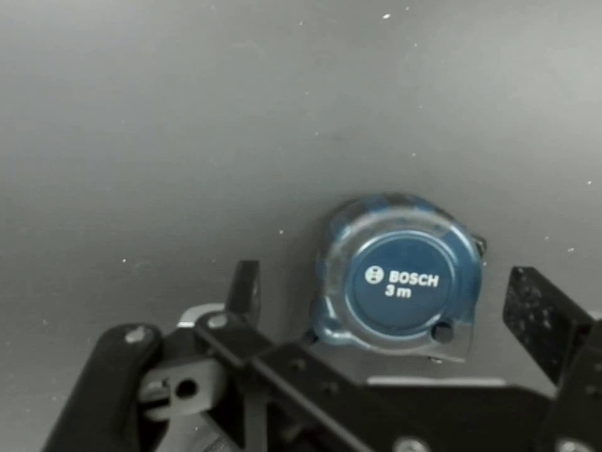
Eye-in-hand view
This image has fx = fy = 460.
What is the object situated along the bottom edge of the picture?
It is a black mechanical gripper.
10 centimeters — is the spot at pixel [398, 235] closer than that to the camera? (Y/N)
N
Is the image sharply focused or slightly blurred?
Slightly blurred
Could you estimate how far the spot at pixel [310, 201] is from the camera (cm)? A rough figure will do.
Around 19 centimeters
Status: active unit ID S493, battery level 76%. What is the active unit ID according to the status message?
S493
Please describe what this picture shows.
A blue and grey Bosch tape measure lies on a dark grey, speckled surface between the black jaws of a gripper.
